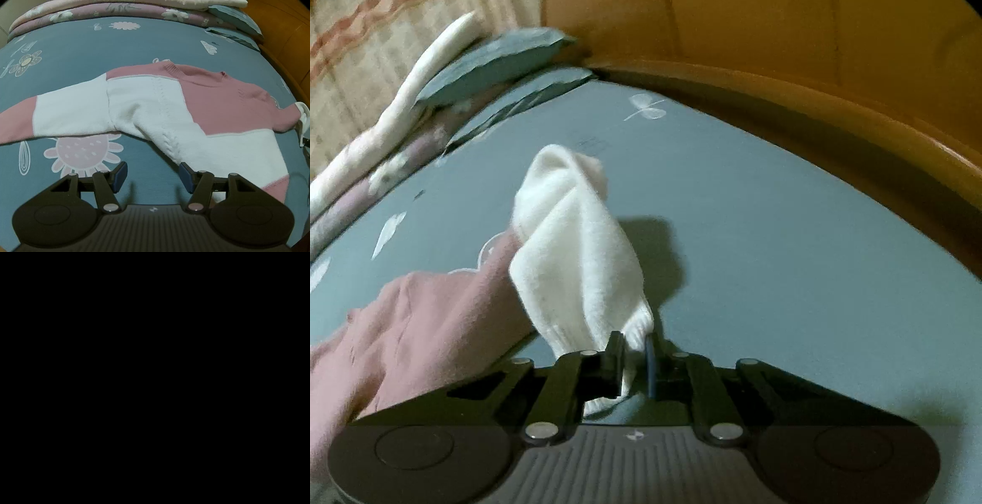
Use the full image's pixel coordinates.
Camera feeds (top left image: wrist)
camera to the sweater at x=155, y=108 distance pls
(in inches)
10.3 in
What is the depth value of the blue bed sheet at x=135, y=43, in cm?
43.5 cm
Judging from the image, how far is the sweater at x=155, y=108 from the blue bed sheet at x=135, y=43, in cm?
32.6 cm
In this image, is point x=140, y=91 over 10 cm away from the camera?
Yes
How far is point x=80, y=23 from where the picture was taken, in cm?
56.9 cm
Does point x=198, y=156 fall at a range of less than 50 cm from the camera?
Yes
